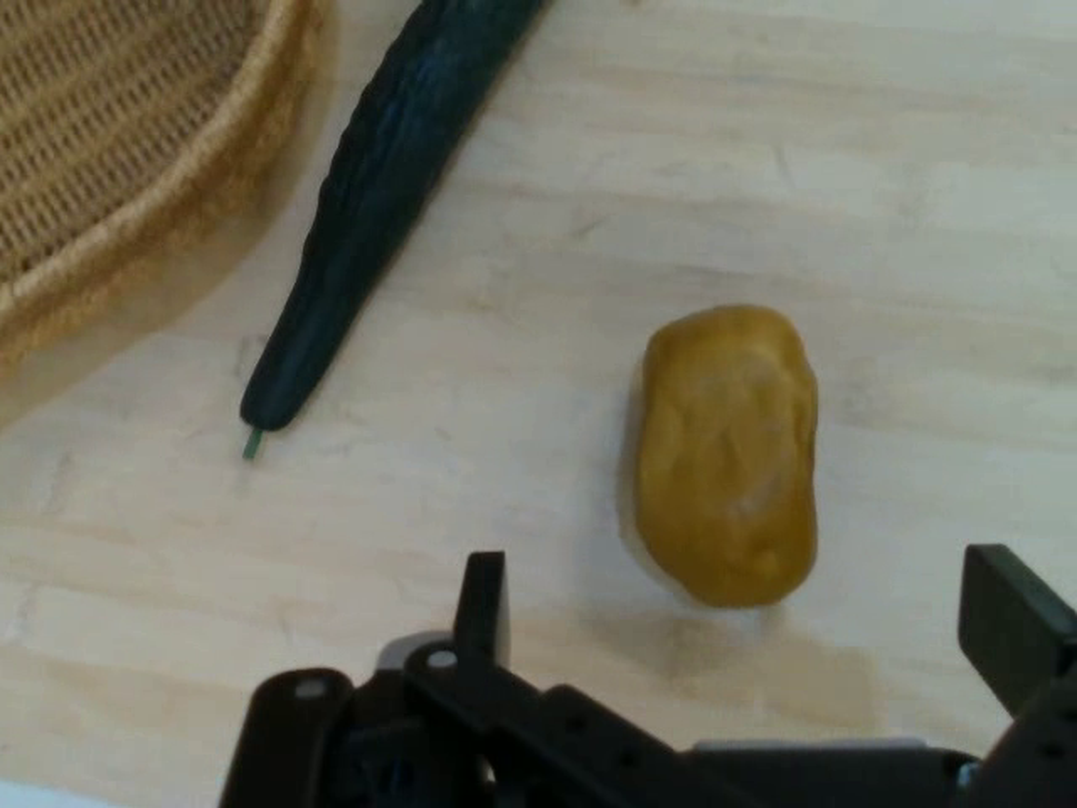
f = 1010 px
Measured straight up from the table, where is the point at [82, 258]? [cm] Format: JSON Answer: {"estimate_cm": 7.8}
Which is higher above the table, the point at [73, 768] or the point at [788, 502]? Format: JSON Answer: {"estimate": "point at [788, 502]"}
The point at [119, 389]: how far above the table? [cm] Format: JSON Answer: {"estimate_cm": 0.0}
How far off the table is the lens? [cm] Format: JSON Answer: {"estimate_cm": 35.1}
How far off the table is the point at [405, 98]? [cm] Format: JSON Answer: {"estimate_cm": 3.5}
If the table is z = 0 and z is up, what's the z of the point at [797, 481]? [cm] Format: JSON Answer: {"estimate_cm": 4.6}
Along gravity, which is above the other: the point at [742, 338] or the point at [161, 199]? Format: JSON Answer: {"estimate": "point at [161, 199]"}
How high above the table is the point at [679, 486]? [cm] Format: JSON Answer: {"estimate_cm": 4.6}
